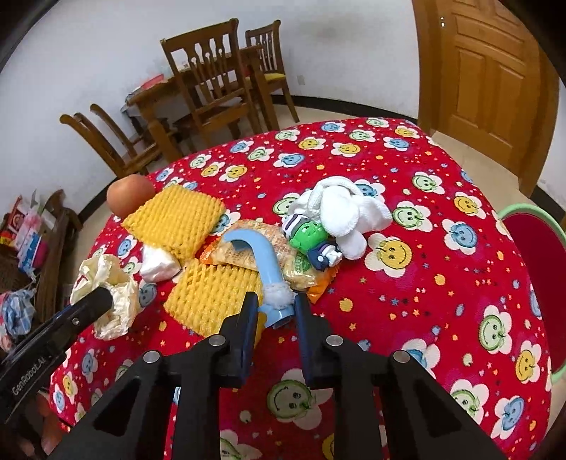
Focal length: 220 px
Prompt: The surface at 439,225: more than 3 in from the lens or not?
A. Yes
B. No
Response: A. Yes

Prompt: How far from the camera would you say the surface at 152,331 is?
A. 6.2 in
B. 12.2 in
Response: A. 6.2 in

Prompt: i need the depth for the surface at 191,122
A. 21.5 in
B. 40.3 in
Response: B. 40.3 in

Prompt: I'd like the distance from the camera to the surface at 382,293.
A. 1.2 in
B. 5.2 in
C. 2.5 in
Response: B. 5.2 in

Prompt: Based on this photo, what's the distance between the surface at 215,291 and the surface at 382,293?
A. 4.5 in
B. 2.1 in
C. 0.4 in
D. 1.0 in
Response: A. 4.5 in

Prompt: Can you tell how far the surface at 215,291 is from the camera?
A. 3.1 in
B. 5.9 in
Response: B. 5.9 in

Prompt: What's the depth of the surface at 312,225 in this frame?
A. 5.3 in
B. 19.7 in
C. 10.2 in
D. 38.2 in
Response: A. 5.3 in

